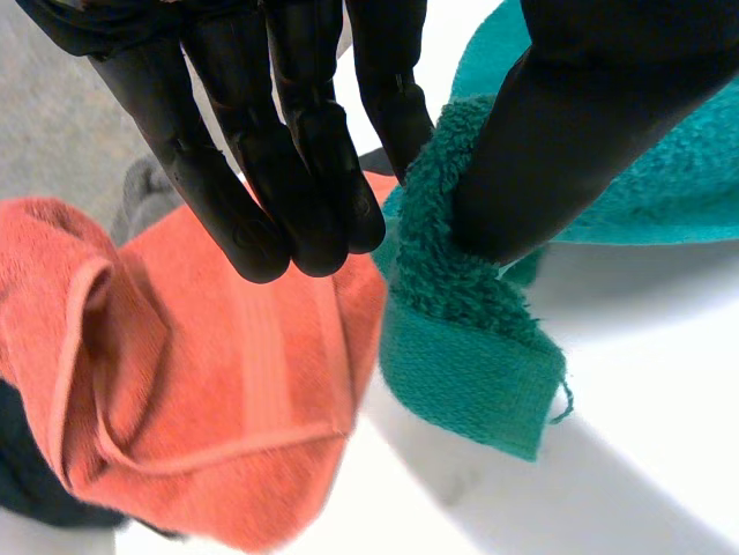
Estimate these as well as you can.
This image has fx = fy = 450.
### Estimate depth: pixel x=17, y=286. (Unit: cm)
It's about 24.2 cm away.

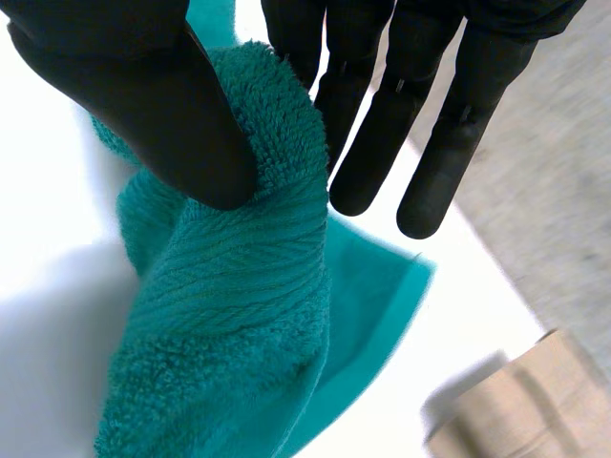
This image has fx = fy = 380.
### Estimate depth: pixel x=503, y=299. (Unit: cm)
It's about 48.5 cm away.

